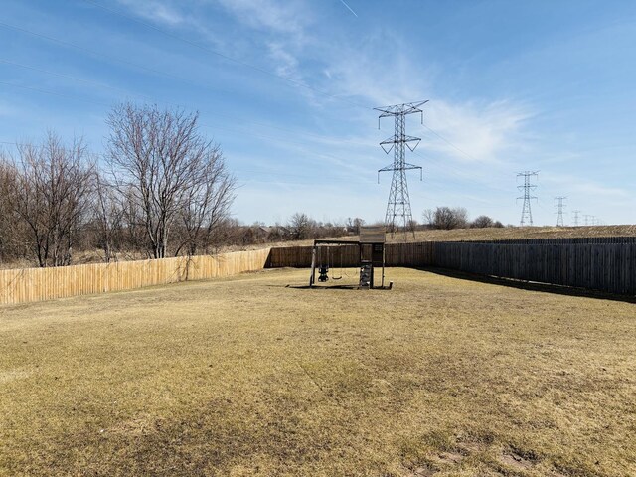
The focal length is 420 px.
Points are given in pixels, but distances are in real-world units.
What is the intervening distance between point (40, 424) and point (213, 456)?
200cm

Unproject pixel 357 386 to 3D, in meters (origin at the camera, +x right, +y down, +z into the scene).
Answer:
(0.49, 1.85, 5.30)

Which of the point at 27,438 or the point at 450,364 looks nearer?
the point at 27,438

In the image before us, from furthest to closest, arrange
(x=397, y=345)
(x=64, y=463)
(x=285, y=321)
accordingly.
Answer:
(x=285, y=321)
(x=397, y=345)
(x=64, y=463)

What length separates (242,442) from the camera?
3.86 m

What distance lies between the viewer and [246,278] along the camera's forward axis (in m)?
24.6

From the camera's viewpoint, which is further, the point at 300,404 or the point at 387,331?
the point at 387,331

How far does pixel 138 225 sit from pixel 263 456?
2832 cm

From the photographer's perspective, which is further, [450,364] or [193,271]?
[193,271]

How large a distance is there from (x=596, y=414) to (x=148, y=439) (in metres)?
4.48

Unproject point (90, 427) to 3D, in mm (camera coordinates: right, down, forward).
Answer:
(-2249, 1875, 4184)

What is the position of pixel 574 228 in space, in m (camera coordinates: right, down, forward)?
(23.56, -0.96, 38.75)

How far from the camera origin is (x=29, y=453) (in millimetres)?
3678

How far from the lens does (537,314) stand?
10.5 m

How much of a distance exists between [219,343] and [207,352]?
631mm

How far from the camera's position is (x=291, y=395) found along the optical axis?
5.02m

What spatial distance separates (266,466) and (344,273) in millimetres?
22527

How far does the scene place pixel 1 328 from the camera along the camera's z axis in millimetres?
9383

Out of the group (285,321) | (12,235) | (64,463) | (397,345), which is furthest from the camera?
(12,235)

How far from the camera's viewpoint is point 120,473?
3381 millimetres

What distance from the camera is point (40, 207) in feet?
70.0

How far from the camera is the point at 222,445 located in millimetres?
3809

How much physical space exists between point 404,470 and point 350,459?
0.45 meters
